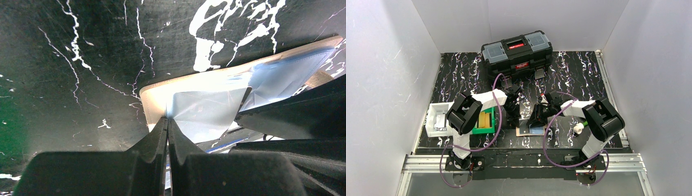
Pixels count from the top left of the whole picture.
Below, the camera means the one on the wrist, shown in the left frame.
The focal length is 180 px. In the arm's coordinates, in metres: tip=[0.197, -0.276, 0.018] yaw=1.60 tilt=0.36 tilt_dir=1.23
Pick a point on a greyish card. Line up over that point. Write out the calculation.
Greyish card: pixel (204, 112)
Going straight down, the gripper lands at: (165, 116)
Error right in the picture ≈ 0.030 m
Error up in the picture ≈ 0.007 m
Picture right, in the arm's axes = (cos(yaw), sin(yaw)) = (cos(1.60), sin(1.60)) = (-0.029, 1.000)
Picture up, in the arm's axes = (-sin(yaw), cos(yaw)) = (-1.000, -0.029)
Move = error right × picture right + error up × picture up = 0.030 × (-0.029, 1.000) + 0.007 × (-1.000, -0.029) = (-0.008, 0.030) m
Target = tip + move = (0.197, -0.276) + (-0.008, 0.030) = (0.189, -0.246) m
Length of the move = √((-0.008)² + 0.030²) = 0.031 m
Already lined up (within 0.02 m)? 0.031 ≥ 0.02, so no
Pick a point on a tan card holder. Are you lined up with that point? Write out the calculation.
Tan card holder: pixel (151, 100)
Going straight down, the gripper lands at: (165, 116)
Error right in the picture ≈ -0.010 m
Error up in the picture ≈ 0.037 m
Picture right, in the arm's axes = (cos(yaw), sin(yaw)) = (cos(1.60), sin(1.60)) = (-0.029, 1.000)
Picture up, in the arm's axes = (-sin(yaw), cos(yaw)) = (-1.000, -0.029)
Move = error right × picture right + error up × picture up = -0.010 × (-0.029, 1.000) + 0.037 × (-1.000, -0.029) = (-0.037, -0.011) m
Target = tip + move = (0.197, -0.276) + (-0.037, -0.011) = (0.160, -0.287) m
Length of the move = √((-0.037)² + (-0.011)²) = 0.039 m
Lined up (within 0.02 m)? 0.039 ≥ 0.02, so no
